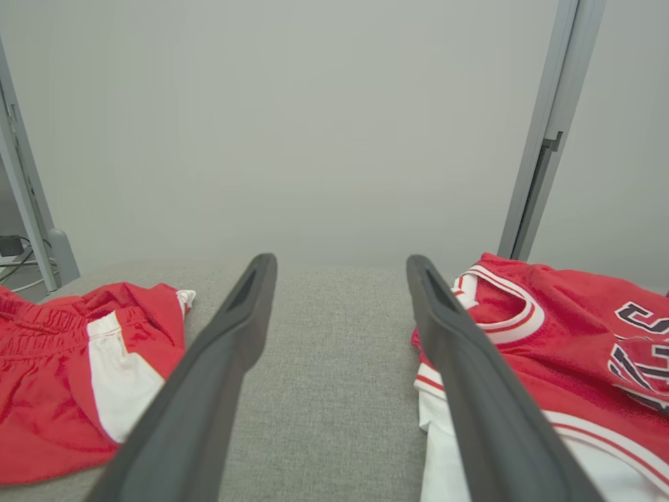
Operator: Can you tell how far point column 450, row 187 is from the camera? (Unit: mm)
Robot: 624
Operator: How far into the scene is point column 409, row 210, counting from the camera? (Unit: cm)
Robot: 65.3
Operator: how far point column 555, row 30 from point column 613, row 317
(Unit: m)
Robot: 0.478
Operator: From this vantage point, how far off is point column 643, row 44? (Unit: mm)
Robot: 482
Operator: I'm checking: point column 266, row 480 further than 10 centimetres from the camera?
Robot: Yep
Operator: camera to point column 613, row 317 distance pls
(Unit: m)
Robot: 0.266
